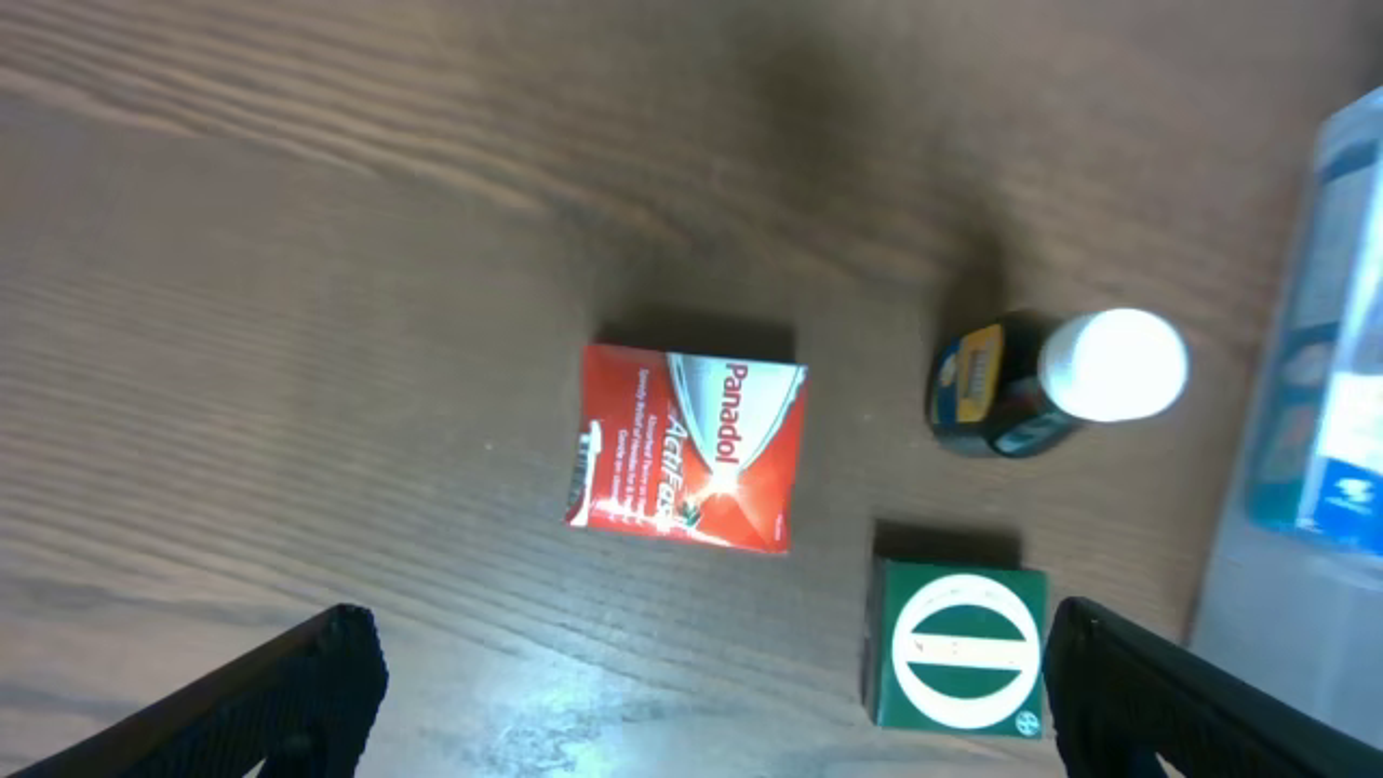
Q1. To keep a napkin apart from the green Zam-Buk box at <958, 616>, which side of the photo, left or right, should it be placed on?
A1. left

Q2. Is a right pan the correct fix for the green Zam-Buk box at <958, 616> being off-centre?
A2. yes

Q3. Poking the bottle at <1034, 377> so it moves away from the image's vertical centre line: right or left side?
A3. left

